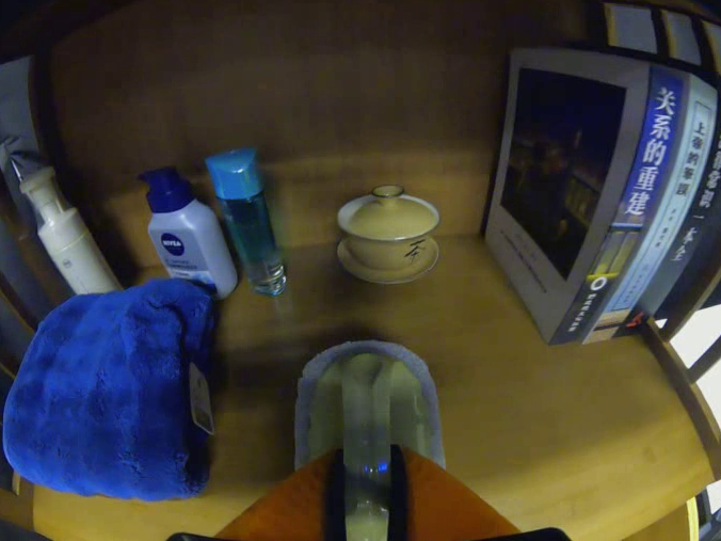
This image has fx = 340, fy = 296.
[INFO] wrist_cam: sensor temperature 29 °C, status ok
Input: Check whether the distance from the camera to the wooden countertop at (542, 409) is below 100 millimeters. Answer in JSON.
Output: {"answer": false}
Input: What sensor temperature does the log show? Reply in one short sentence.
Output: The log shows a sensor temperature of 29 °C.
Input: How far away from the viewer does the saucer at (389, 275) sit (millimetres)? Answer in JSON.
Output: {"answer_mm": 280}
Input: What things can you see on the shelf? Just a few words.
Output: Towel, bottles, lidded cup with saucer, books
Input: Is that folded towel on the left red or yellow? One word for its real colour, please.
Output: Blue
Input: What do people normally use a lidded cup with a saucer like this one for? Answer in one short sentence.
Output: It is normally used for brewing and drinking tea.
